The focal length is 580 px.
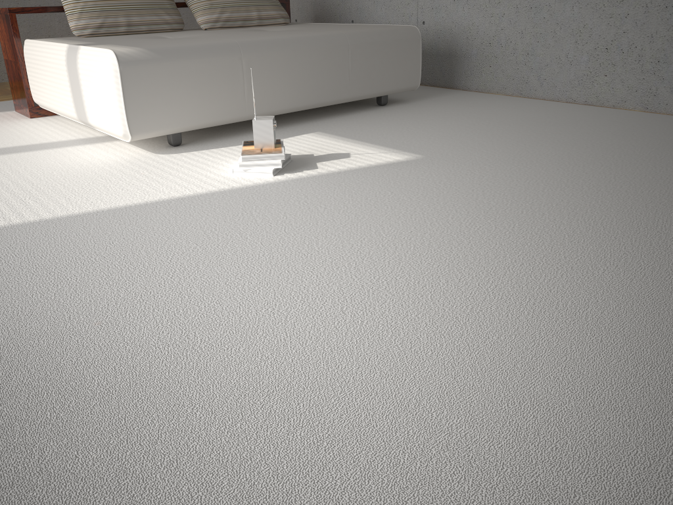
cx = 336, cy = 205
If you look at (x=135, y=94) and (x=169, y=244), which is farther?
(x=135, y=94)

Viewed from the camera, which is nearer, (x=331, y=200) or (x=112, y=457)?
(x=112, y=457)

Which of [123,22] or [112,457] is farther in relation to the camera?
[123,22]

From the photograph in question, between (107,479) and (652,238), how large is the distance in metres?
1.62

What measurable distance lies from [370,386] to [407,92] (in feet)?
12.0

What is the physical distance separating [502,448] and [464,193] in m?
1.34

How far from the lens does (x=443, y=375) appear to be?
46.3 inches

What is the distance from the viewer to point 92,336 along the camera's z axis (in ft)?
4.43

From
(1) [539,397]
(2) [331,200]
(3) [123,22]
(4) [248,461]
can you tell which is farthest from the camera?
(3) [123,22]

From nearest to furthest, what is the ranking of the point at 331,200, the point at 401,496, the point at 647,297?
1. the point at 401,496
2. the point at 647,297
3. the point at 331,200

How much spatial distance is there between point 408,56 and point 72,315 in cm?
304

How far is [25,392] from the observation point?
1160 millimetres

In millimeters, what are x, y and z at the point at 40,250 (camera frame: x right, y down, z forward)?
(-934, 139, 1832)

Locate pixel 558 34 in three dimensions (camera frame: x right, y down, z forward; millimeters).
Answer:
(1488, -1150, 3898)

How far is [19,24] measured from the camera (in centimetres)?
587

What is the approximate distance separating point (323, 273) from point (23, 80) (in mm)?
3216

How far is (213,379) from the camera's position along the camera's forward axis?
1182 millimetres

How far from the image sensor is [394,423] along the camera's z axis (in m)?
1.05

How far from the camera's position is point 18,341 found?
1.34 m

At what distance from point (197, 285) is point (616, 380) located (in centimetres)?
103

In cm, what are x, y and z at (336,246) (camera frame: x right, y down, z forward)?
(0, 12, 180)

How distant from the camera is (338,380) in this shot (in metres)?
1.17

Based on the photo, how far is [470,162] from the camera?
2630 millimetres
